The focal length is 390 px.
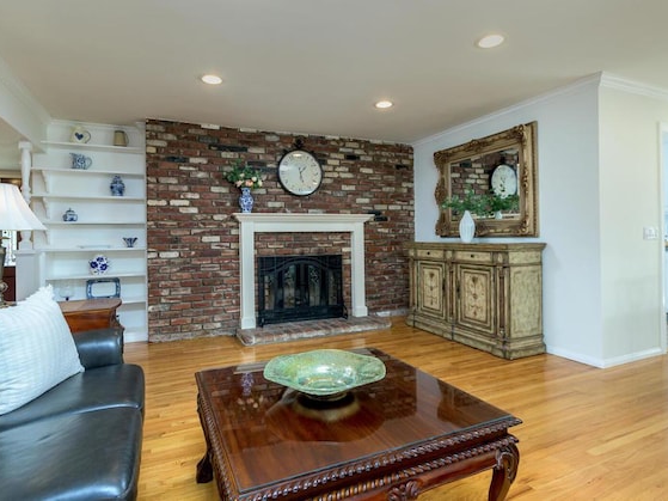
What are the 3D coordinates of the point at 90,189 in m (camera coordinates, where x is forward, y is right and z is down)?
(4.20, -2.72, -0.68)

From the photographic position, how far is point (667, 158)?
204 inches

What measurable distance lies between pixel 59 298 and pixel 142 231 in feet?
3.52

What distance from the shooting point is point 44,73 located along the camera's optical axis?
288 centimetres

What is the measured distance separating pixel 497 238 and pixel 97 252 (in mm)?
4370

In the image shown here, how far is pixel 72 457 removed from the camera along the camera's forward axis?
1.11m

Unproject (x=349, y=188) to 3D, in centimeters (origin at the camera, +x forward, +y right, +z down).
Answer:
(511, 20, -82)

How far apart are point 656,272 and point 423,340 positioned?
2.17 metres

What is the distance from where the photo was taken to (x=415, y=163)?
5.53 m

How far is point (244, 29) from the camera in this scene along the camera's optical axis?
236 cm

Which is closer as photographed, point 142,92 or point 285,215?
point 142,92

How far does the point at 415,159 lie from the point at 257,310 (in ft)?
9.90

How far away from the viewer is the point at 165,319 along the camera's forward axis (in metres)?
4.16

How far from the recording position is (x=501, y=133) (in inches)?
161

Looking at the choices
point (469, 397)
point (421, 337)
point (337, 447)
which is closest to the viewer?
point (337, 447)

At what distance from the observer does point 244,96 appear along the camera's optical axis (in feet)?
11.4

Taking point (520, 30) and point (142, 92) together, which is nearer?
point (520, 30)

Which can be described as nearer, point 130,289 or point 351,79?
point 351,79

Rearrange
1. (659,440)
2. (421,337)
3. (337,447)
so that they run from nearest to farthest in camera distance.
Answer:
(337,447) < (659,440) < (421,337)

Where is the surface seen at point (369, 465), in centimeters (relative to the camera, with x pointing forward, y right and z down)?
(115, 10, 64)

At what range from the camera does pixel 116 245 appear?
427 cm

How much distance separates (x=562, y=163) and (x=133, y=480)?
12.8 ft

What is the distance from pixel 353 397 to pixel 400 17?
2.11 meters
